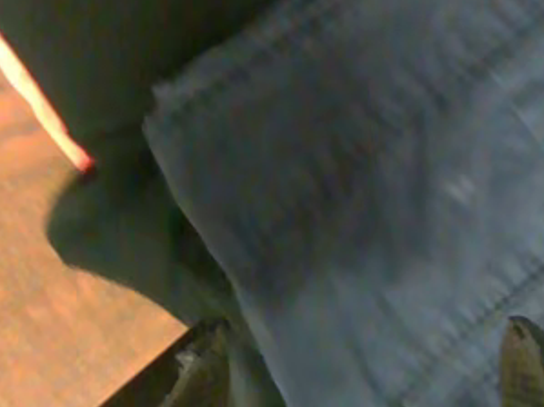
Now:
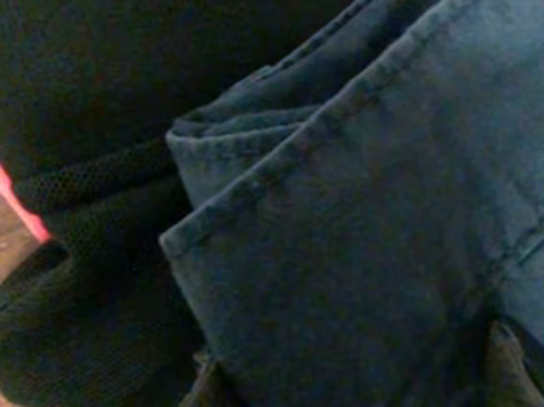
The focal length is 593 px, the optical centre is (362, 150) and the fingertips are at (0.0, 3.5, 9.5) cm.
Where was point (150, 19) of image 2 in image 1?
[148, 26]
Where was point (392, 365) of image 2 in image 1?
[278, 208]
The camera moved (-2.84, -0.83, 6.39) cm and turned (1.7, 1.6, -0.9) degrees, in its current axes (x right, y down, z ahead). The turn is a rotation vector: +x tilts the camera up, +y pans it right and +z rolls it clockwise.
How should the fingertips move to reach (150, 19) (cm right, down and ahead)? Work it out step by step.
In image 1: (148, 26)
Lens distortion: small
With the camera's turn undone = (148, 26) rotated by (-1.7, -1.6, 0.9) degrees = (132, 40)
Disparity in y = 40 - 19 = 21 px
Pixels from centre = 40 - 150 = -110 px
Depth = (focal length · move down - pixels from centre · move ahead) / disparity = (593 · (-0.83) - (-110) · 6.39) / 21 = (-492.19 - (-702.9)) / 21 = 210.71 / 21 = 10.0 cm
Right of the camera = (x - centre x) · depth / focal length = (150 - 362) · 10.0 / 593 = -3.6 cm
Down from the camera = (y - centre y) · depth / focal length = (19 - 150) · 10.0 / 593 = -2.2 cm
From the fingertips = (right, down, depth) - fingertips = (-3.6, -2.2, 10.0) - (0.0, 3.5, 9.5) = (-3.6, -5.7, 0.5) cm
Would the fingertips close on that exact spot? no
